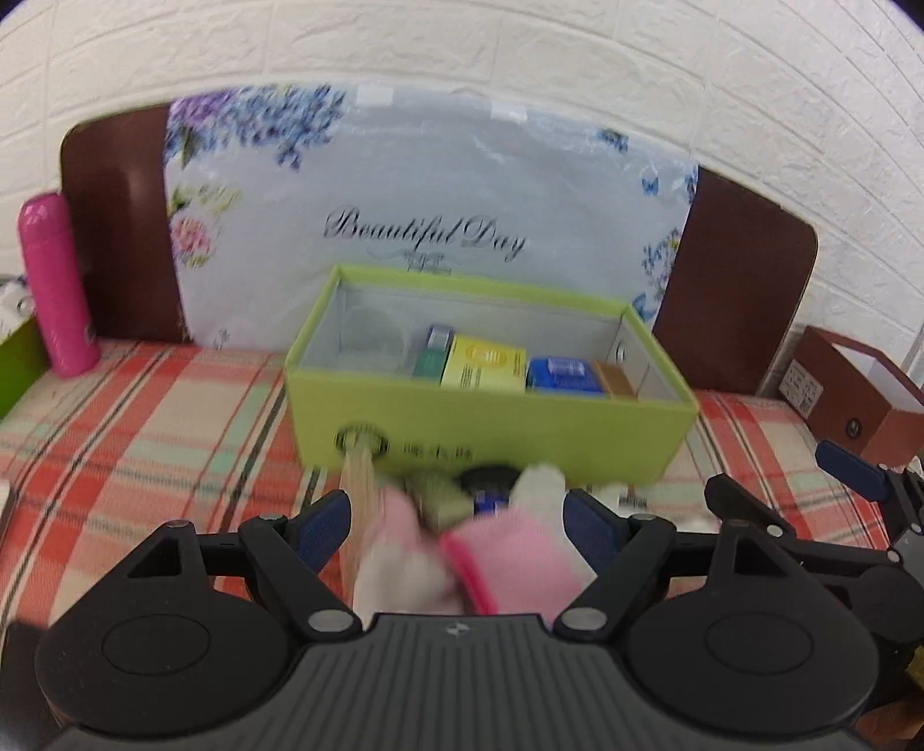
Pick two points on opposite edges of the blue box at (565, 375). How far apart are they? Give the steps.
Physical size ≈ 6.0 cm
Endpoints: (526, 373), (599, 378)
Size in the image = √((599 − 526)² + (378 − 373)²) = 73 px
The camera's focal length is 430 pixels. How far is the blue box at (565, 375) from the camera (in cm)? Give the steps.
Depth = focal length × physical size ÷ size in the image = 430 × 6.0 ÷ 73 = 35.3 cm
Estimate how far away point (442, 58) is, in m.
0.277
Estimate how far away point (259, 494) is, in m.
0.268
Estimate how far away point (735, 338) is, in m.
0.428
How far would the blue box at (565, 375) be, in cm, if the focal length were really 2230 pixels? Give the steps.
Depth = focal length × physical size ÷ size in the image = 2230 × 6.0 ÷ 73 = 183.3 cm
